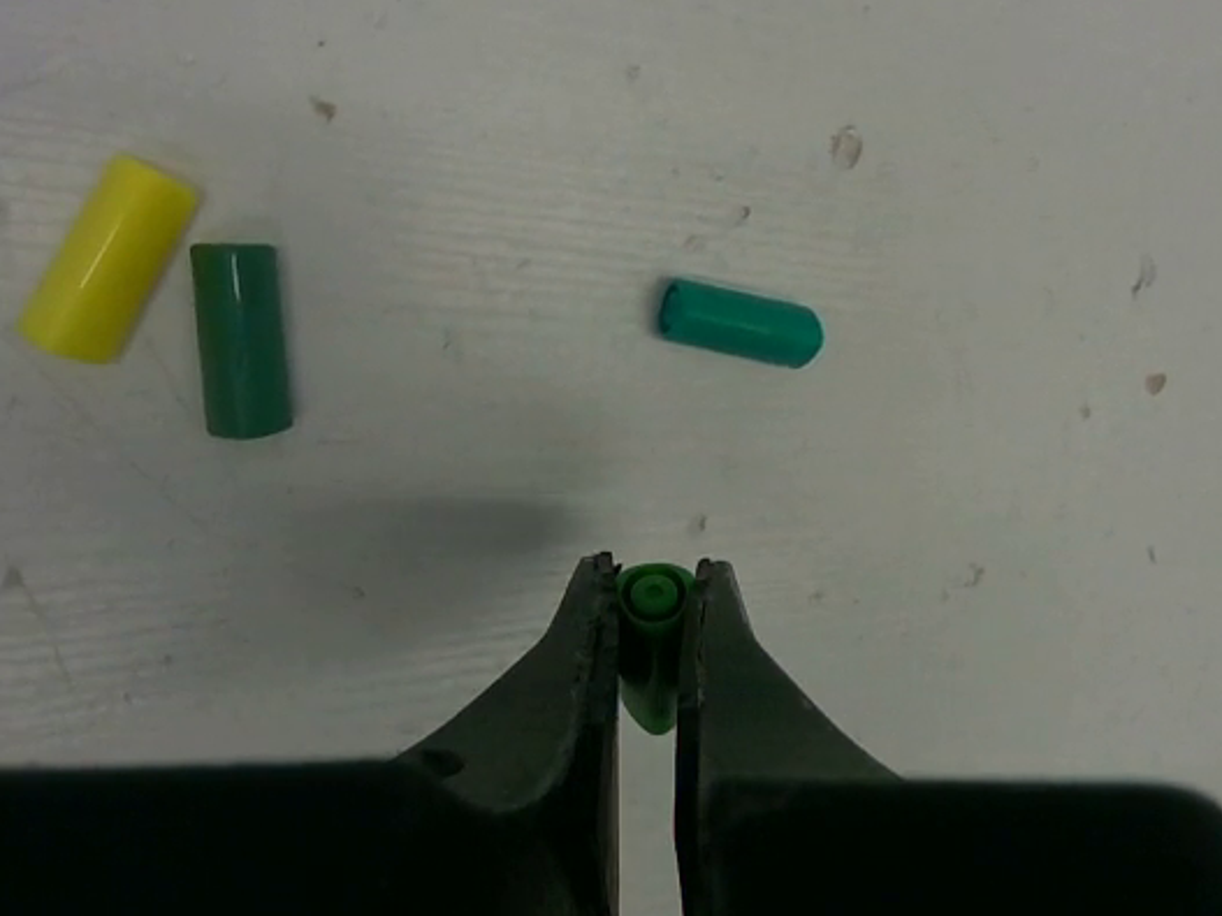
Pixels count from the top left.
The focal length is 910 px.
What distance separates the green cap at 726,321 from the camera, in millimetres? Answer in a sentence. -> The z-distance from the camera to the green cap at 726,321 is 172 mm.
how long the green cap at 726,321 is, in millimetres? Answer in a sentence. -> The longest measurement of the green cap at 726,321 is around 32 mm.
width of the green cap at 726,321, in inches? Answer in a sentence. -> Edge to edge, the green cap at 726,321 spans 0.5 in.
